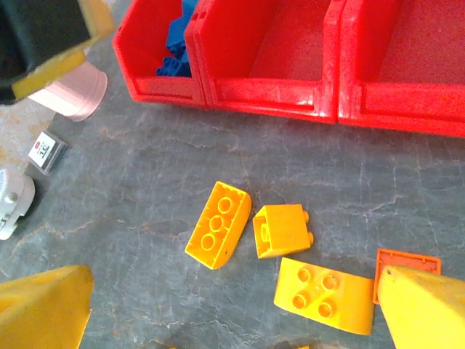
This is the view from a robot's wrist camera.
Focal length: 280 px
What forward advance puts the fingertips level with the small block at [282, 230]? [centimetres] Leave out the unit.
8.9
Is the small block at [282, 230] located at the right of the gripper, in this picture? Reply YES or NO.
YES
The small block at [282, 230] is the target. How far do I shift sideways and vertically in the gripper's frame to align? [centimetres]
right: 3.2; down: 4.8
